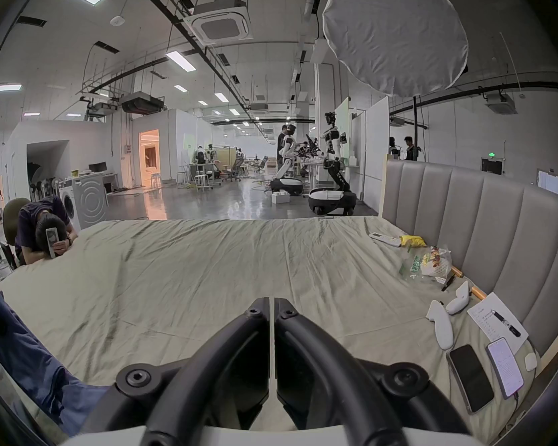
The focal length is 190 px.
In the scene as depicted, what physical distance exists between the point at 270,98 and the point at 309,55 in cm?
245.8

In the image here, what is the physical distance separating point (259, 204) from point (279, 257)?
3.006 metres

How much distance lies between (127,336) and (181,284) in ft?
0.727

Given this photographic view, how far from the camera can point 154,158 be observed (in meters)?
6.226

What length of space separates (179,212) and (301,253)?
3.170m

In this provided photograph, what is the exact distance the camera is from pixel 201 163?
18.038 feet

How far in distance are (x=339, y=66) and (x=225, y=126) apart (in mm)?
4725

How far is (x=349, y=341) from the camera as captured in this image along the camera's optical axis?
0.318 metres

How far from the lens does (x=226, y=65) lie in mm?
5307

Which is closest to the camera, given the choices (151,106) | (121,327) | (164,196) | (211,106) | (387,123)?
(121,327)

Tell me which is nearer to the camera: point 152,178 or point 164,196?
point 164,196

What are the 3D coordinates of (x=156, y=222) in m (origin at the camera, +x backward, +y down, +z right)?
(-0.974, 0.002, -0.721)

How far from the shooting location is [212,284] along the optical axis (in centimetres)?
49.3

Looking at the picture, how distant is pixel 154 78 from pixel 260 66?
3988mm

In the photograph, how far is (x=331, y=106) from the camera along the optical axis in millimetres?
5078

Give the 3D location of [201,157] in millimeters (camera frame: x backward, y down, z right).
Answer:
(-5580, -2127, -2494)

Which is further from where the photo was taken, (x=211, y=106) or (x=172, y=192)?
(x=211, y=106)

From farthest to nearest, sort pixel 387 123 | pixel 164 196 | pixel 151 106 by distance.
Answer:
pixel 151 106
pixel 164 196
pixel 387 123

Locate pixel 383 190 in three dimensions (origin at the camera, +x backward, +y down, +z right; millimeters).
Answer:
(-1009, -192, 622)

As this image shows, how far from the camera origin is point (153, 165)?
6.280 metres

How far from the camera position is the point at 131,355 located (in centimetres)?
23.5

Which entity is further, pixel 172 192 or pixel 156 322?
pixel 172 192

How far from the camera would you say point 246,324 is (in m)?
0.078
